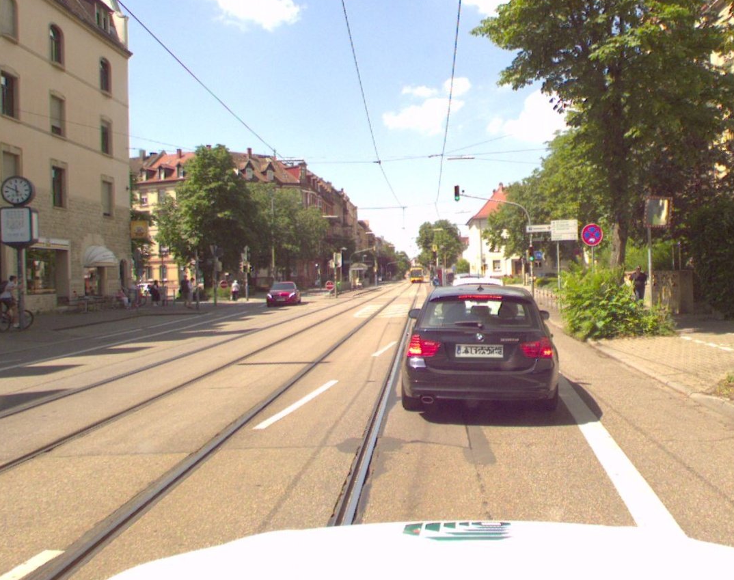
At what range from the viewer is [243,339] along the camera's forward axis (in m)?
18.2

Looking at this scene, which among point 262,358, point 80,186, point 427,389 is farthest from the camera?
point 80,186

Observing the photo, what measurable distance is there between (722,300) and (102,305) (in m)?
32.1

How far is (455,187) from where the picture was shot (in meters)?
36.4

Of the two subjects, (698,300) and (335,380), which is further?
(698,300)

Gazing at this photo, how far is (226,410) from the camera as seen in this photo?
8.10 m

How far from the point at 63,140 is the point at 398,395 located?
31419 mm

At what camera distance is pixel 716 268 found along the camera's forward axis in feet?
55.5

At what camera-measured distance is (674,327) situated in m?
15.6

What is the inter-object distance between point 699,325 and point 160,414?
46.0 ft

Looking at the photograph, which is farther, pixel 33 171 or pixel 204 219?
pixel 204 219

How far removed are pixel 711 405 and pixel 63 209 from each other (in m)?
33.6

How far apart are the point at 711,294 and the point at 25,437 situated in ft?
54.2

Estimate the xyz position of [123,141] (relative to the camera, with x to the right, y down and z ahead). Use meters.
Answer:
(-14.19, -8.81, 41.48)

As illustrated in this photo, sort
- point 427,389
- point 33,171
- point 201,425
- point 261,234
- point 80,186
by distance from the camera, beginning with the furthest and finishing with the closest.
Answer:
point 261,234
point 80,186
point 33,171
point 201,425
point 427,389

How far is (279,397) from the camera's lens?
28.8ft

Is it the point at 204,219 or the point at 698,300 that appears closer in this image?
the point at 698,300

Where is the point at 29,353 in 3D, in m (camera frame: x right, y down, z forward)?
(-8.55, 1.59, 18.48)

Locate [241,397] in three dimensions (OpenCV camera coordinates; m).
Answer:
(-1.55, 1.36, 8.90)

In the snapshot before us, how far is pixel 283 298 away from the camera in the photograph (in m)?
40.6

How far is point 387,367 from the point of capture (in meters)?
11.3

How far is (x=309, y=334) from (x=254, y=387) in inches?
359

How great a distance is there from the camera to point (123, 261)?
135 feet
